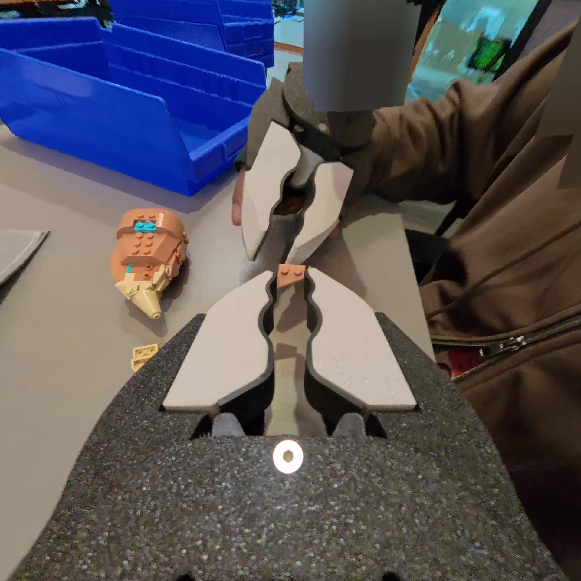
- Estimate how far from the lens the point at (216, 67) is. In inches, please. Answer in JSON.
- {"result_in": 14.0}
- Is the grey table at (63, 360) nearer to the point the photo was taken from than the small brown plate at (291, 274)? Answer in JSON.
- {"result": false}
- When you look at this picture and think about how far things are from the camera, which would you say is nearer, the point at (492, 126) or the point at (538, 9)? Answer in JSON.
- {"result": "point at (492, 126)"}
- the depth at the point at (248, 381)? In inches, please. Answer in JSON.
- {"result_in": 2.7}
